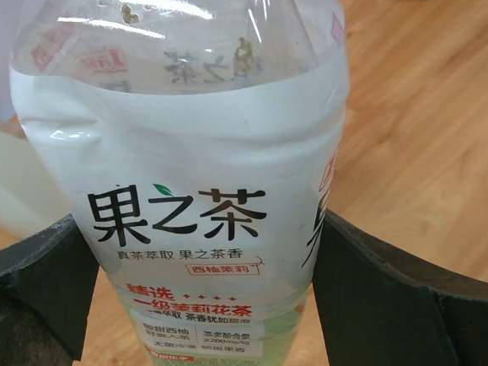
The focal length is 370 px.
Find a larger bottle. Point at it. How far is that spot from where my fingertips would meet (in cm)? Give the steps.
Where the fingertips would meet: at (207, 209), depth ≈ 14.9 cm
Larger bottle: at (180, 81), depth ≈ 7.5 cm
Forward = object depth - fingertip depth = 7.5 - 14.9 = -7.4 cm
Right of the fingertips ≈ -0.5 cm
Down from the fingertips ≈ -3.5 cm
Straight-line distance = √(forward² + right² + down²) = √((-7.4)² + (-0.5)² + (-3.5)²) = 8.2 cm
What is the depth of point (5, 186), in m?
0.36
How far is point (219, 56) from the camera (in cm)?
7.6
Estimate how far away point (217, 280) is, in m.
0.11
